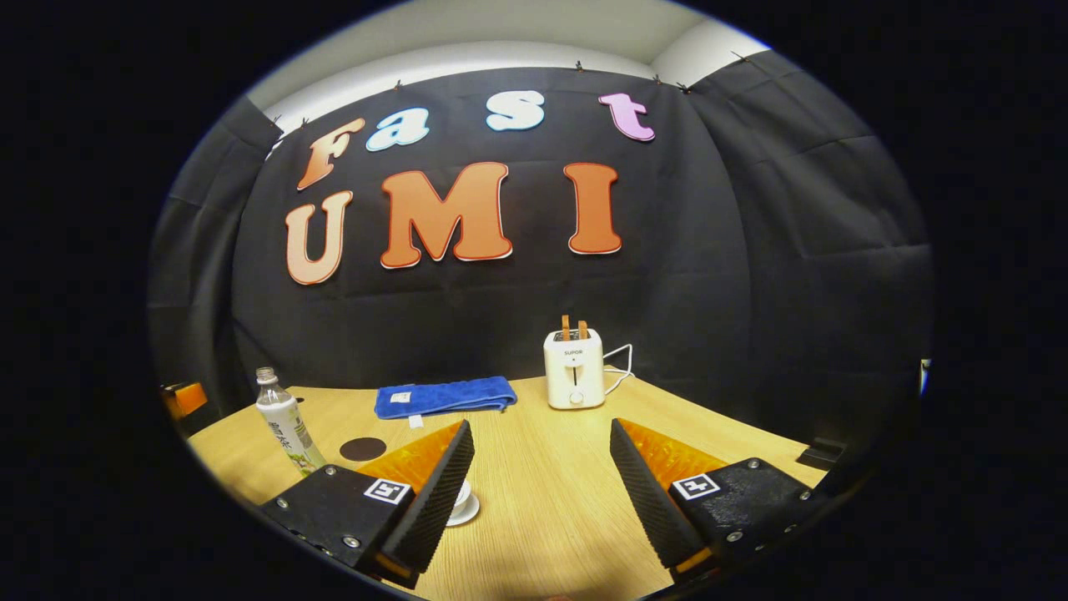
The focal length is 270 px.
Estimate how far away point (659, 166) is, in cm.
78.3
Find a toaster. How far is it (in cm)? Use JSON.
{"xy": [573, 367], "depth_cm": 54.2}
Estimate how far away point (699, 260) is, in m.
0.765
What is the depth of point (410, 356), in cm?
73.0
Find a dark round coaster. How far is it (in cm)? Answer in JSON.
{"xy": [363, 447], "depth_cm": 34.6}
